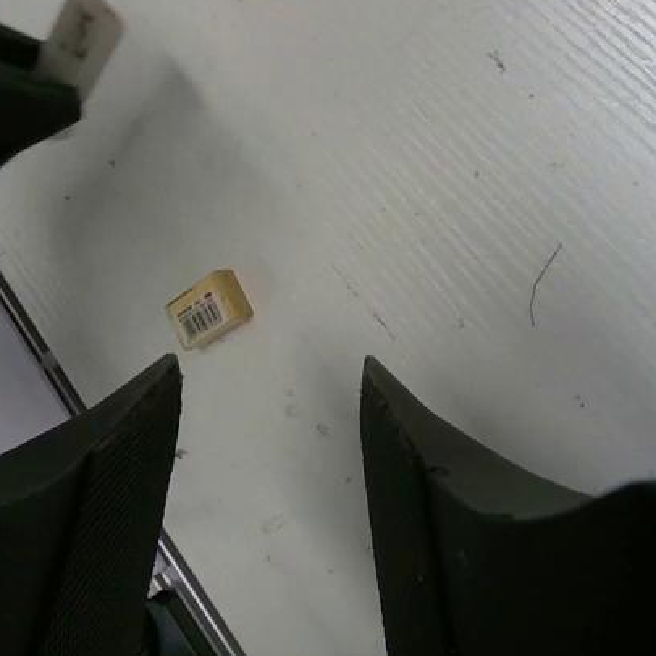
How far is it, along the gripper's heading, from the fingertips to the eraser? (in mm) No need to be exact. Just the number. 128
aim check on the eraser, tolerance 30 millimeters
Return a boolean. false
